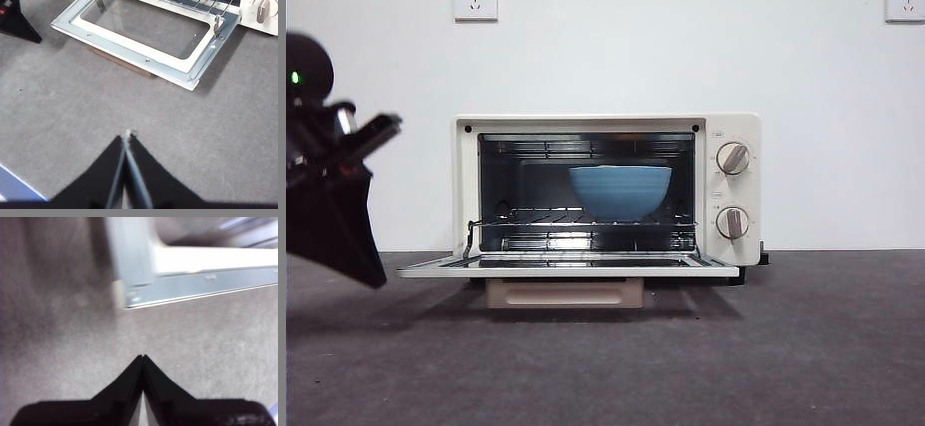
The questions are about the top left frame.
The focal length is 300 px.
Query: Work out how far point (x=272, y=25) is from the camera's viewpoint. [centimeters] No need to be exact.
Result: Estimated at 46 cm.
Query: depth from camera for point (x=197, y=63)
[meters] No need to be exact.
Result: It's about 0.45 m away.
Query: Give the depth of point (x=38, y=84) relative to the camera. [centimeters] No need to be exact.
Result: Roughly 53 cm.
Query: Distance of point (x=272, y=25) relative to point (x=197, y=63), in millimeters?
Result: Somewhere around 131 mm.
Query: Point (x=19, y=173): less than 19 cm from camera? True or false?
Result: False.
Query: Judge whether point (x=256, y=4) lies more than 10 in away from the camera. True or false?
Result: True.
